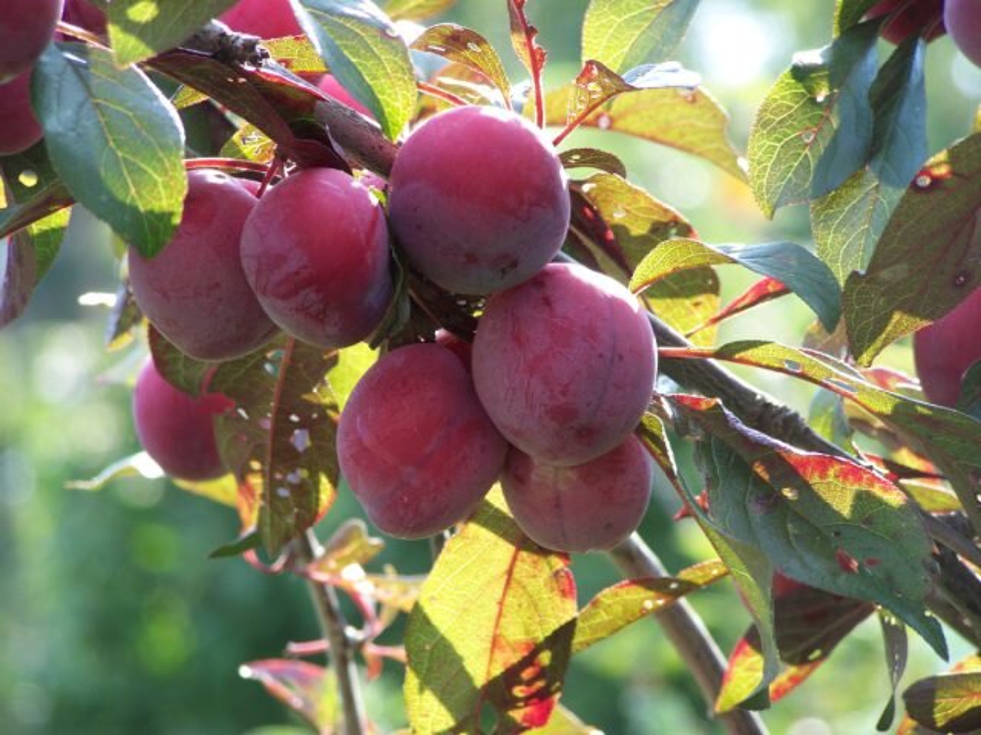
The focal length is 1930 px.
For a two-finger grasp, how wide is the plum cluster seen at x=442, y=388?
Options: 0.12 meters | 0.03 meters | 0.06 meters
0.12 meters
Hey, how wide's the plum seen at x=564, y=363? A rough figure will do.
0.04 meters
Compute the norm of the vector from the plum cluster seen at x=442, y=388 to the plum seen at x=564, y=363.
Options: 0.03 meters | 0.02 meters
0.03 meters
